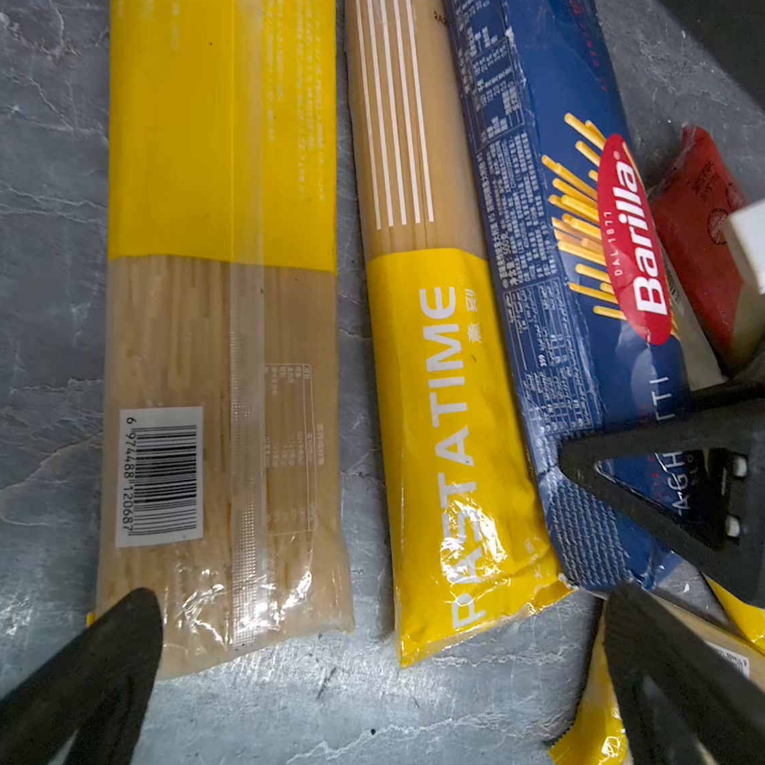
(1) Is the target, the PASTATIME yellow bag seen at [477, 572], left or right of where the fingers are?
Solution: right
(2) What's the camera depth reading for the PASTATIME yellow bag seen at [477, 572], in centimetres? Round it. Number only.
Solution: 18
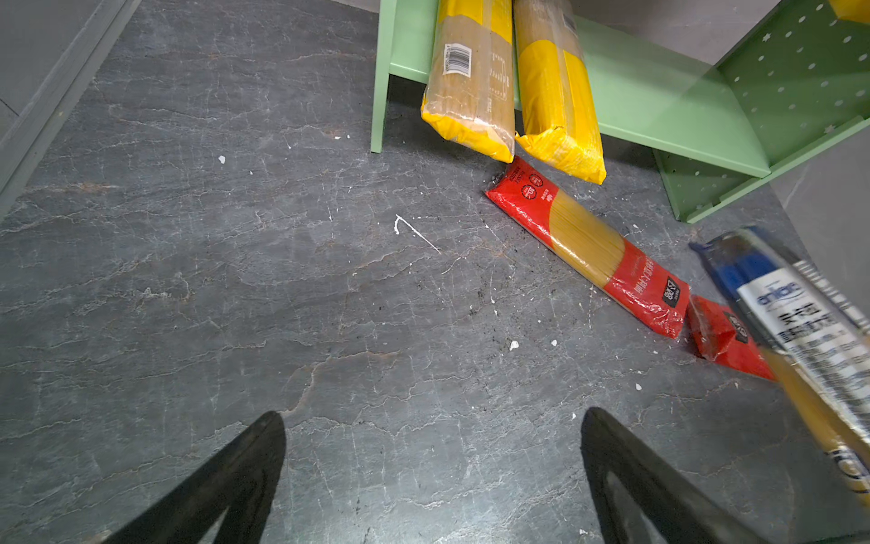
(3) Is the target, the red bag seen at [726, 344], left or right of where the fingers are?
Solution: right
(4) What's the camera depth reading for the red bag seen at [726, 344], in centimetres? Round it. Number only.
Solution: 36
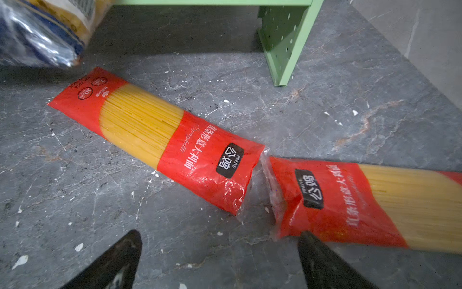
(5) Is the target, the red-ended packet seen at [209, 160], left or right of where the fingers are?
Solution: left
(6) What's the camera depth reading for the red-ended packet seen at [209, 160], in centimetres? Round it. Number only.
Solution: 18
